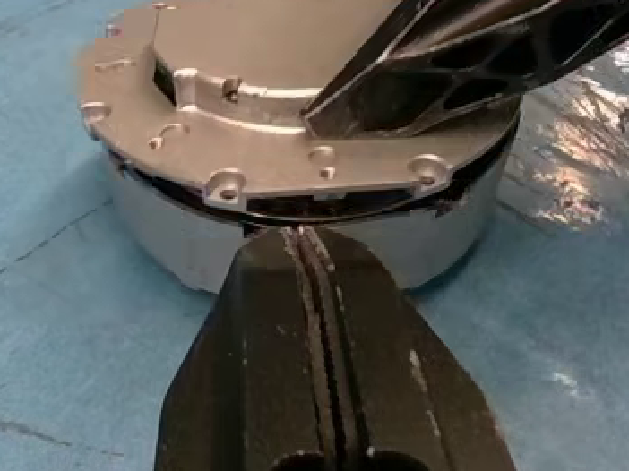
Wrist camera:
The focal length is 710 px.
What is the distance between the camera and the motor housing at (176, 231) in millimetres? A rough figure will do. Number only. 127
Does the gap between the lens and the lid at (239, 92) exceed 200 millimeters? no
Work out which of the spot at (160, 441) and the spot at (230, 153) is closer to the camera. spot at (160, 441)
